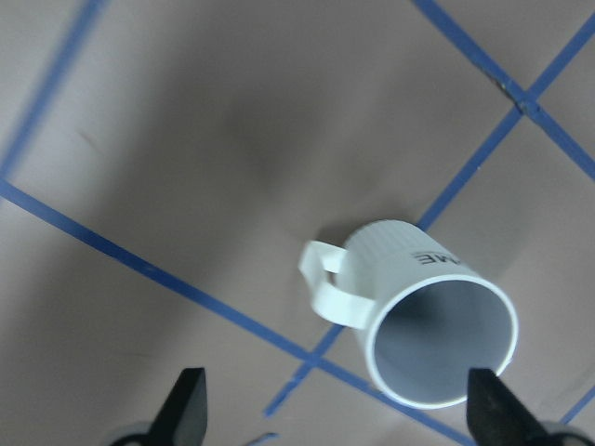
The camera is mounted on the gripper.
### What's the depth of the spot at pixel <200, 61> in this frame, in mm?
300 mm

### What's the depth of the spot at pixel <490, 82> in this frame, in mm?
322 mm

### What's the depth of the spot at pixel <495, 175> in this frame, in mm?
344 mm

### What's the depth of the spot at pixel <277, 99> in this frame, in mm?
312 mm

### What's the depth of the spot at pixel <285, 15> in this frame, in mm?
296 mm

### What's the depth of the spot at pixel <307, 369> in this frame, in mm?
383 mm

